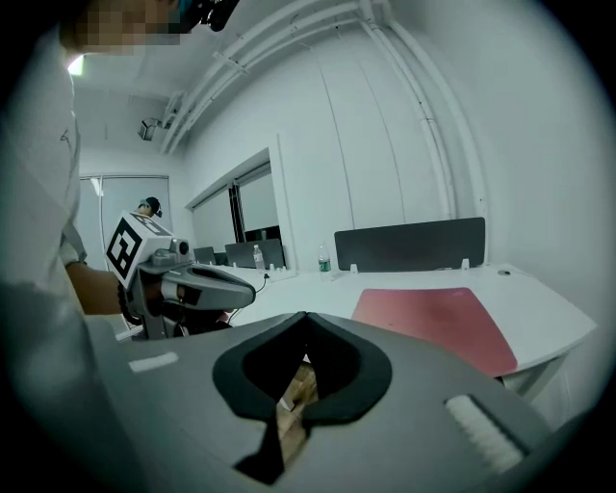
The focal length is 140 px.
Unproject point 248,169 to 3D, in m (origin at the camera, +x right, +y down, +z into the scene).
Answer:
(-0.637, -0.774, 1.402)

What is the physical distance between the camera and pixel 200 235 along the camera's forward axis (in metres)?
2.190

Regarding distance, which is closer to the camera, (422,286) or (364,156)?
(422,286)

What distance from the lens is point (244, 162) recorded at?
4.066 ft

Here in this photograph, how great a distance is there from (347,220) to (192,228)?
2.727 meters

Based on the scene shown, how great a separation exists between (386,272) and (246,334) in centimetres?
81.0

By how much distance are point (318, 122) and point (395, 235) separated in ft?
2.974

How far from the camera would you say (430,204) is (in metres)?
0.653

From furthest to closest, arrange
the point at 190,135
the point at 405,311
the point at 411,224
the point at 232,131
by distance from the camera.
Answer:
1. the point at 190,135
2. the point at 232,131
3. the point at 411,224
4. the point at 405,311

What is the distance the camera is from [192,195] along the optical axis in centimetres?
191.3

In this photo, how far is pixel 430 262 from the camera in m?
0.603

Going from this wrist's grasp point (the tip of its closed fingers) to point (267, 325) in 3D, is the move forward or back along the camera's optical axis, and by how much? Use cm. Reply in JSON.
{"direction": "back", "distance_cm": 2.2}

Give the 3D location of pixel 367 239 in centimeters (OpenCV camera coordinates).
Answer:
(31.4, -1.6, 74.4)

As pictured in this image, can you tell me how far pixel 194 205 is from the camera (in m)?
2.165

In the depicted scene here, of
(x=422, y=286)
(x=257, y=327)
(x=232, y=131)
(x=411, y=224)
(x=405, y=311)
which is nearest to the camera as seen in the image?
(x=257, y=327)

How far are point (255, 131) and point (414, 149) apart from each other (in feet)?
4.260

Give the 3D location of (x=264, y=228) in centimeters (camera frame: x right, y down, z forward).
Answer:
(-46.3, -14.2, 148.4)

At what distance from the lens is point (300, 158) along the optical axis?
96.9 cm

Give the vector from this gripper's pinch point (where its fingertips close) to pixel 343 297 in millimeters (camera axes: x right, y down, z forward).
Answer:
(155, 180, 480)

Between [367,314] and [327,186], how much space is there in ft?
2.554

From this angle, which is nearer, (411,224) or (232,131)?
(411,224)

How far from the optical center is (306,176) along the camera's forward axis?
3.201ft

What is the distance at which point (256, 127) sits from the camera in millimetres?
1108

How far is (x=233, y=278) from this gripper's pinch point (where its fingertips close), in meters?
0.108

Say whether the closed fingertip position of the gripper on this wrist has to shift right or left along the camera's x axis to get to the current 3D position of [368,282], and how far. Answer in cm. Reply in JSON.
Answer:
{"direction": "right", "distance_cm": 30.1}

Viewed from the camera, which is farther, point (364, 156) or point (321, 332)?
point (364, 156)

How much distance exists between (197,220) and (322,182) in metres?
2.382
